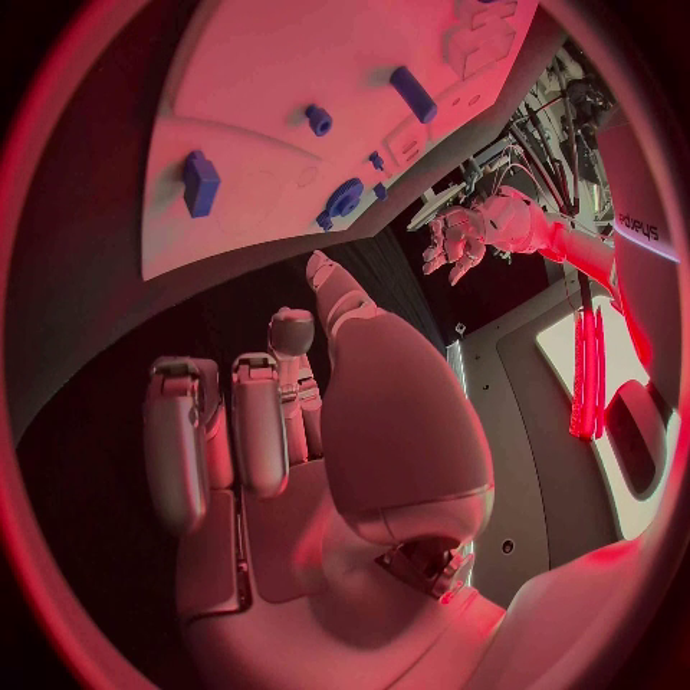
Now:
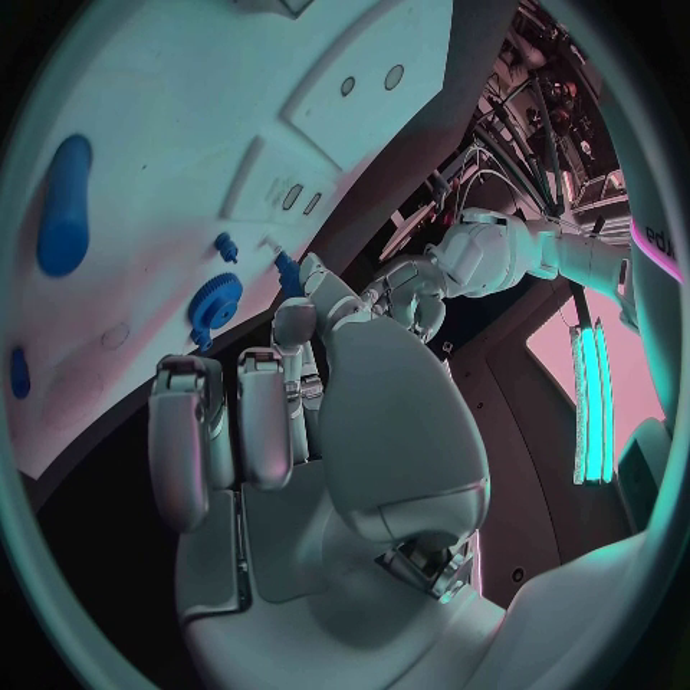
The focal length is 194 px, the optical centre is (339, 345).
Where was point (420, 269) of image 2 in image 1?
[469, 217]
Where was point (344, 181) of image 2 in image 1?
[426, 148]
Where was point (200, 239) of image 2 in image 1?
[368, 147]
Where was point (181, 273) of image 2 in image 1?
[350, 162]
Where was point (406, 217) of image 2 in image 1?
[436, 193]
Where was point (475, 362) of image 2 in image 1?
[485, 348]
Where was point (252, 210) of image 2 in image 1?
[395, 145]
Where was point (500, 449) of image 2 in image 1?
[502, 430]
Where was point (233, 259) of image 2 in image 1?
[380, 168]
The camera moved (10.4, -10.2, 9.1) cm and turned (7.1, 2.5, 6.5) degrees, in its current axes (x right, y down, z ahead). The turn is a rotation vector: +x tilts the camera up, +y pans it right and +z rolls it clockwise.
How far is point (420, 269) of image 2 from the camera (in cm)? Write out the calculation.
In image 1: (469, 217)
Lens distortion: too large to triangulate
Estimated depth ≈ 22.2 cm
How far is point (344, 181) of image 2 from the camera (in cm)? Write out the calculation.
In image 1: (426, 148)
Lens distortion: too large to triangulate
Estimated depth ≈ 19.5 cm
